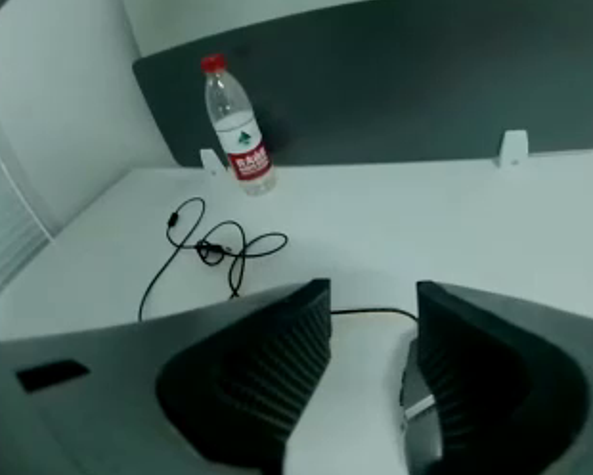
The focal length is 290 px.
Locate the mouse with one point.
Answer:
(414, 397)

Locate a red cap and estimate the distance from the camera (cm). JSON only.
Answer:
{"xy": [215, 64], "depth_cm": 34.4}

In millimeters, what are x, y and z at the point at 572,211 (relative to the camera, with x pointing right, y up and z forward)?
(322, 6, 249)

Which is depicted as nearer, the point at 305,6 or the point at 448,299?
the point at 448,299

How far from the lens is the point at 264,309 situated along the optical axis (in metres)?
0.09

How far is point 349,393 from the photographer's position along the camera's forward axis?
0.25 meters

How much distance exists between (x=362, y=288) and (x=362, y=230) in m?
0.08

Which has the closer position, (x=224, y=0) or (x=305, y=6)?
(x=305, y=6)

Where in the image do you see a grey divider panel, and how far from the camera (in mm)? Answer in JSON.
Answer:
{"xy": [410, 67], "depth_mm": 290}

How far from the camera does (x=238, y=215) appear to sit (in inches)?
18.30

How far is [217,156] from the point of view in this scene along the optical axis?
54.7 cm

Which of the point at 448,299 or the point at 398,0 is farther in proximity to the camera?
the point at 398,0

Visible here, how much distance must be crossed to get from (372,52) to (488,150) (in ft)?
0.72

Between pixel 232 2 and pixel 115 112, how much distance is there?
424 mm

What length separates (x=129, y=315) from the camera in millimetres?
393

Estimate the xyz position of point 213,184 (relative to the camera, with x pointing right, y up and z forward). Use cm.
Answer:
(-15.9, 9.4, 55.3)

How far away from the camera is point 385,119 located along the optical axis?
0.36m

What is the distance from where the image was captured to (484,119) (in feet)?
0.99

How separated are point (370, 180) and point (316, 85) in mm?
163

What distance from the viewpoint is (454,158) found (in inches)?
14.50
